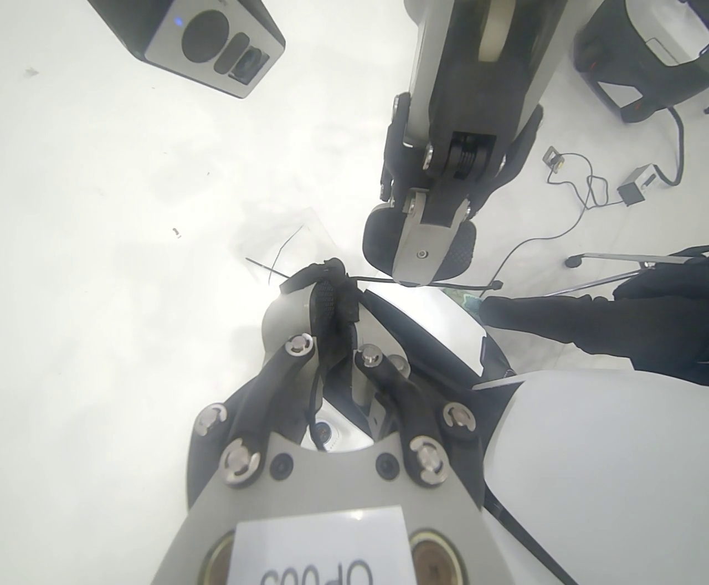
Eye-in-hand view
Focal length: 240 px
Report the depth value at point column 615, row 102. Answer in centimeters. 149.2
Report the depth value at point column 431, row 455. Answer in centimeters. 6.2
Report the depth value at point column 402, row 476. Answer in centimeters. 6.1
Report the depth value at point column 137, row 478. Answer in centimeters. 24.0
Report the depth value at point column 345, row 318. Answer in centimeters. 12.1
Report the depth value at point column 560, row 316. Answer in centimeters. 73.4
